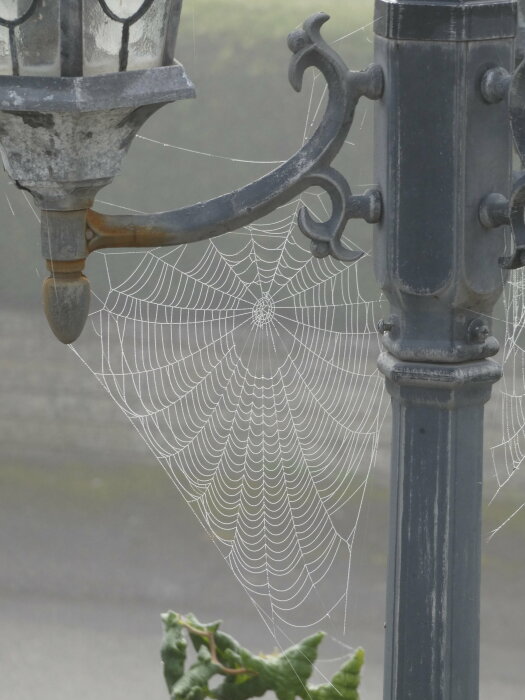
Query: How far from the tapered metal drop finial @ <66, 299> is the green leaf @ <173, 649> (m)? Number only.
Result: 0.43
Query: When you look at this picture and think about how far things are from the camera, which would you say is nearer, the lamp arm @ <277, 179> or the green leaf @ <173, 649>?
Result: lamp arm
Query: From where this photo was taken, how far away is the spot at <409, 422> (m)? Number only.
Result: 1.75
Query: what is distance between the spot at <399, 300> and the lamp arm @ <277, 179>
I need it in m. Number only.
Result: 0.14
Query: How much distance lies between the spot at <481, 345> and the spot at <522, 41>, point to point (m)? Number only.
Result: 0.24
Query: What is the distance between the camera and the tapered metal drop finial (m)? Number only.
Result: 1.70
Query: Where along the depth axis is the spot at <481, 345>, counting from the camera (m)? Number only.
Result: 1.75
